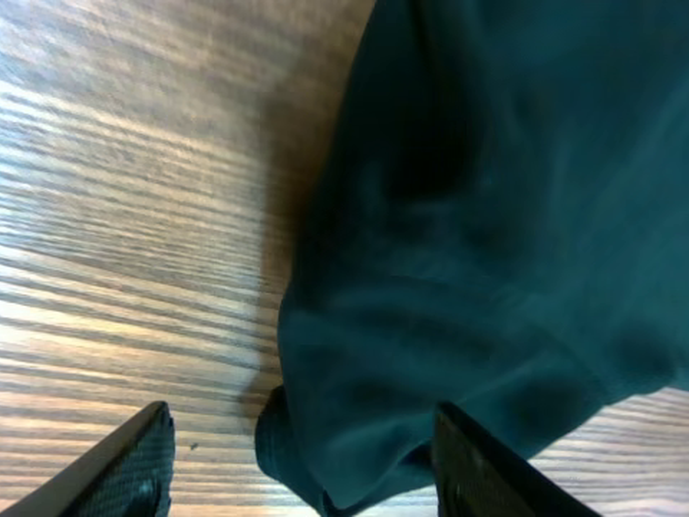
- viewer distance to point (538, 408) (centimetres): 19.7
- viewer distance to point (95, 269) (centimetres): 10.8
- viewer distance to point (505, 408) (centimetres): 19.3
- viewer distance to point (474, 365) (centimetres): 16.5
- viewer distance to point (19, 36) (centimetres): 7.9
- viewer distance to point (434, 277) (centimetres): 13.9
